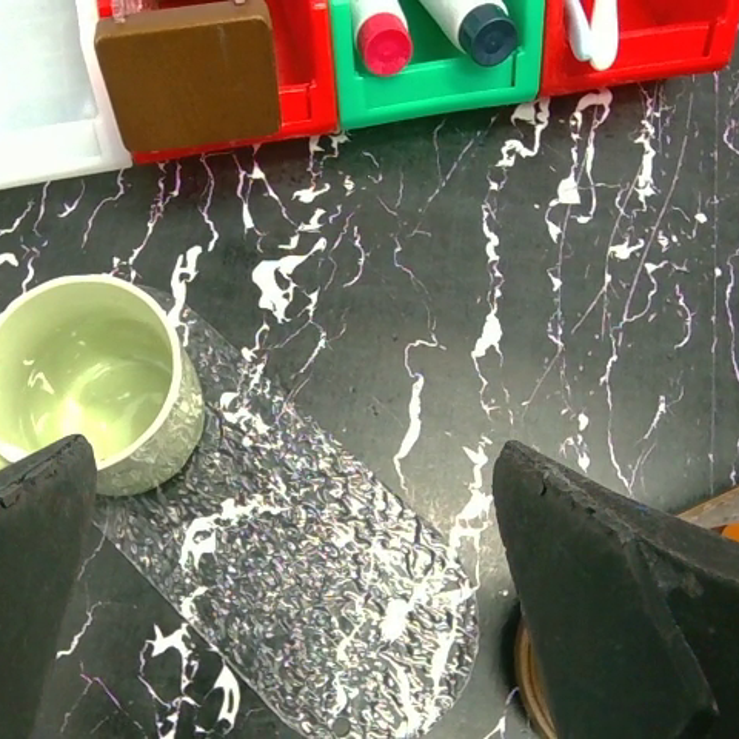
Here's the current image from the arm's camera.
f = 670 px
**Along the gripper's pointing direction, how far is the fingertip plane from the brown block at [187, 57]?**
~21.4 cm.

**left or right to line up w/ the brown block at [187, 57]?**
Left.

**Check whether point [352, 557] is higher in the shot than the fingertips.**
No.

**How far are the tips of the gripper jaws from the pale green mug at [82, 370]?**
~22.5 cm.

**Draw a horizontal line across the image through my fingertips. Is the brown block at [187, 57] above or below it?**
Above.

